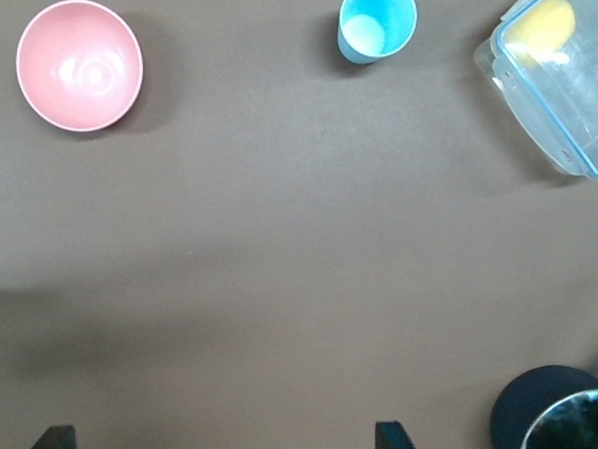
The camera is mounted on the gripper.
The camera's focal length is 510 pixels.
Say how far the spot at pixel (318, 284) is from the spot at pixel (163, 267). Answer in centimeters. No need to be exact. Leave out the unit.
19

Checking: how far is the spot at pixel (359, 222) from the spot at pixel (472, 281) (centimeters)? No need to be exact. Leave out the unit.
16

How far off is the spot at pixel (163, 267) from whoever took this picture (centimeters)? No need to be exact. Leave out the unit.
60

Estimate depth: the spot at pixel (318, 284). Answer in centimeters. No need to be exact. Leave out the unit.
62

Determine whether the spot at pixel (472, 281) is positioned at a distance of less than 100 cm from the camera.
yes

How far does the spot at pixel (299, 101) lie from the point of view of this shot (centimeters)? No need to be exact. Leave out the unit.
60

